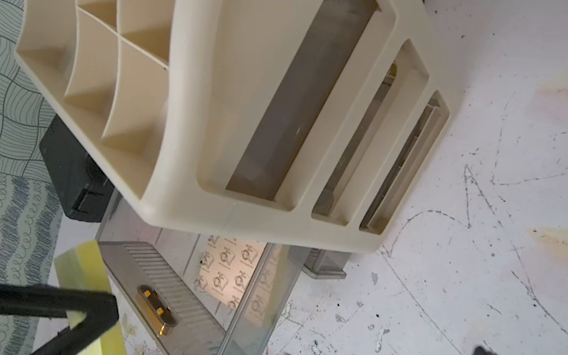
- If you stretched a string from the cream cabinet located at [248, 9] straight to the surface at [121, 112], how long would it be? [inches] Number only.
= 3
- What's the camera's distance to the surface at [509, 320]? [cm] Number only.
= 29
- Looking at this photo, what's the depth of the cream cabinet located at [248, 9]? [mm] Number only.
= 142
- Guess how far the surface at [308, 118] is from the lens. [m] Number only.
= 0.21
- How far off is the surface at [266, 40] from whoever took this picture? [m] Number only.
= 0.15
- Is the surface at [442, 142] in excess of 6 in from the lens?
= yep
